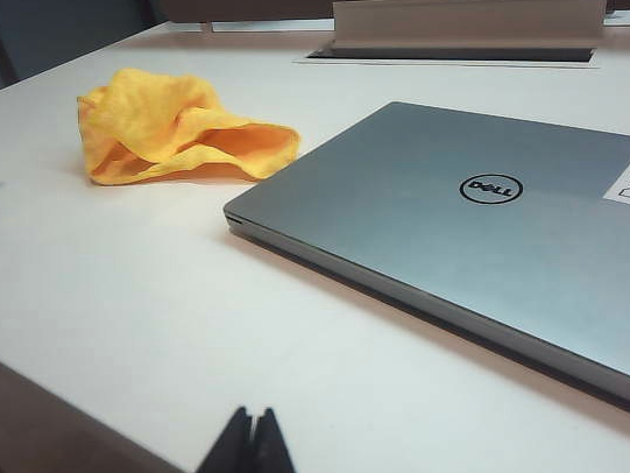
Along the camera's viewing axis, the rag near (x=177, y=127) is 52.1cm out.
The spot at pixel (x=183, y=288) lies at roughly 36.0cm from the camera.
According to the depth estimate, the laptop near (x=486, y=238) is 32.1cm from the camera.
